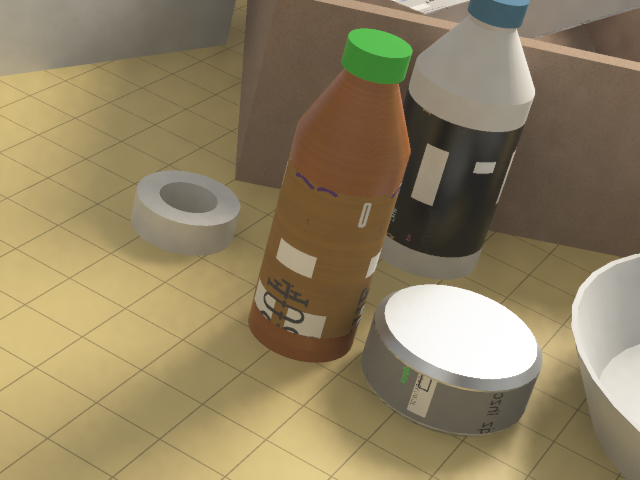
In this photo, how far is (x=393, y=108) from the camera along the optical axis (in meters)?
0.655

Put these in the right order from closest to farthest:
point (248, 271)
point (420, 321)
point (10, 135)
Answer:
point (420, 321) → point (248, 271) → point (10, 135)

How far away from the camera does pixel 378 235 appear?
682 millimetres

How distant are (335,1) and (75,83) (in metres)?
0.199

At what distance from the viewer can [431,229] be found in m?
0.788

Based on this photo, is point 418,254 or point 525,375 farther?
point 418,254

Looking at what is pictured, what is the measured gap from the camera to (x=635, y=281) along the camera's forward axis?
78.5 centimetres

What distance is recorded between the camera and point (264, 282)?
703mm

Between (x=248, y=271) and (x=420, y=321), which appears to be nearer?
(x=420, y=321)

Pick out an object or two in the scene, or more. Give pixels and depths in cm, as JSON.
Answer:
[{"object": "bottle", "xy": [335, 205], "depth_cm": 66.3}]

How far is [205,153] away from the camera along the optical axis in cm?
86.8

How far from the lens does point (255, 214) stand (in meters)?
0.820

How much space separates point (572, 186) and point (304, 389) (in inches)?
9.88

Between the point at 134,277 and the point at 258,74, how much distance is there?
6.08 inches

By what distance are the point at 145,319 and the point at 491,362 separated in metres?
0.170

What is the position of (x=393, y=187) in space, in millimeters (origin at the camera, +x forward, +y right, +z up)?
(670, 34, 24)

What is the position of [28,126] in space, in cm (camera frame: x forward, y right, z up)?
(84.5, -17.1, 6.7)

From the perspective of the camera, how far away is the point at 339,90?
65.4 centimetres
